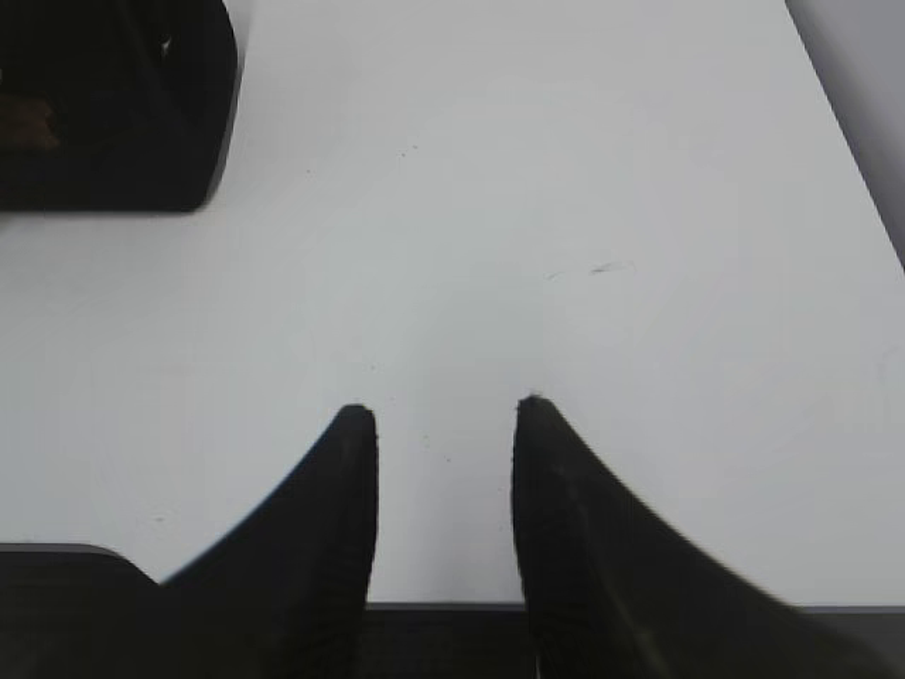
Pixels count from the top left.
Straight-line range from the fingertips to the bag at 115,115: 13 in.
